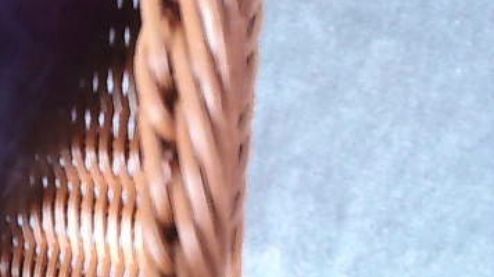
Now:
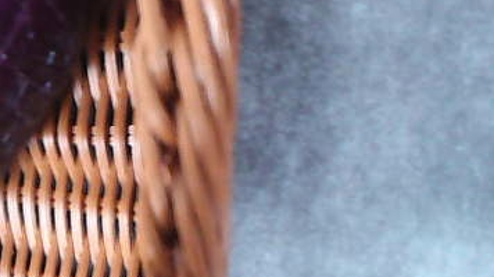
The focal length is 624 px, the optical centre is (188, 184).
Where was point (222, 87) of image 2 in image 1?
moved
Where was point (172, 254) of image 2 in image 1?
moved
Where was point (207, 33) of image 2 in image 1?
moved
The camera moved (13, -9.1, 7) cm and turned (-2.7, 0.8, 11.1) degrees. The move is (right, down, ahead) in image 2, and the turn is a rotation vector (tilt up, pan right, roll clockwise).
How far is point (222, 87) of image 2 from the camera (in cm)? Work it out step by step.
In image 1: it moved, so can't triangulate
Estimated depth ≈ 8.9 cm
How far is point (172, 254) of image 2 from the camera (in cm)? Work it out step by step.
In image 1: it moved, so can't triangulate
Estimated depth ≈ 9.3 cm
